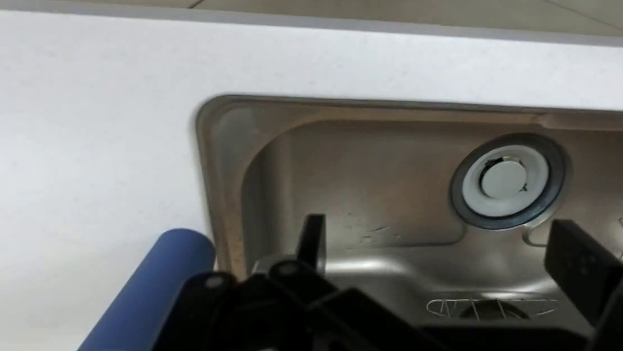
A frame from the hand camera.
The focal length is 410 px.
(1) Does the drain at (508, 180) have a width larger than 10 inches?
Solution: no
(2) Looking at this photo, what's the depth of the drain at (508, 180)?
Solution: 69.6 centimeters
